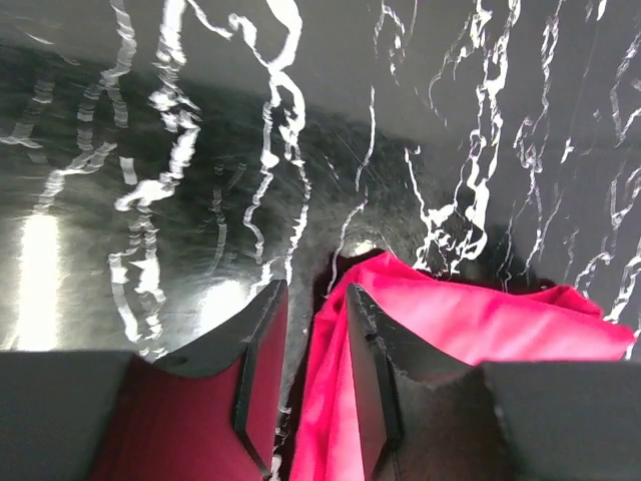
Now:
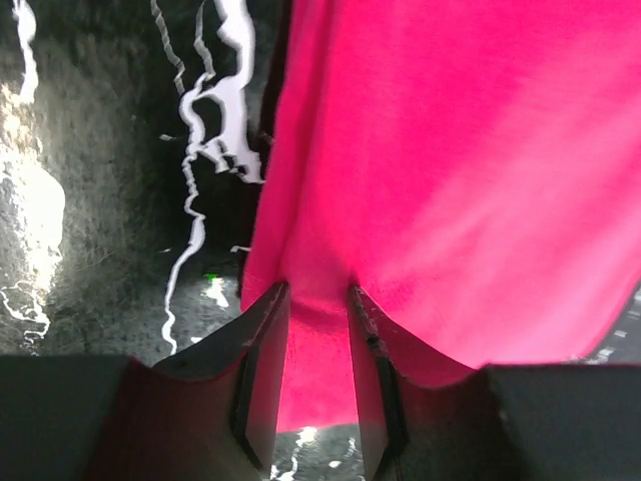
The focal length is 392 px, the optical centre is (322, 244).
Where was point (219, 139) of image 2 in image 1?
hidden
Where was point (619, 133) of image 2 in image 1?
hidden
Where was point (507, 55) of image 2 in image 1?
hidden
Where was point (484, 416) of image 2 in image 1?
on the gripper
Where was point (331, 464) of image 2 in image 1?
out of view
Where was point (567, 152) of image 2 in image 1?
hidden
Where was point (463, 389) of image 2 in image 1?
on the gripper
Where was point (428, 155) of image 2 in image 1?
hidden
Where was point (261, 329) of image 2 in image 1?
on the gripper
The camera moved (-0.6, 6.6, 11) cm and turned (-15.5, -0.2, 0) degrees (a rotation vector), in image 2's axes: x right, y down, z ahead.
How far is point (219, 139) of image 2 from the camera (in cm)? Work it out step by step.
Match in image 1: hidden, so can't triangulate
Depth ≈ 12.6 cm
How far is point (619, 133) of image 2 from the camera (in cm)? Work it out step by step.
Match in image 1: hidden, so can't triangulate
Depth ≈ 16.5 cm
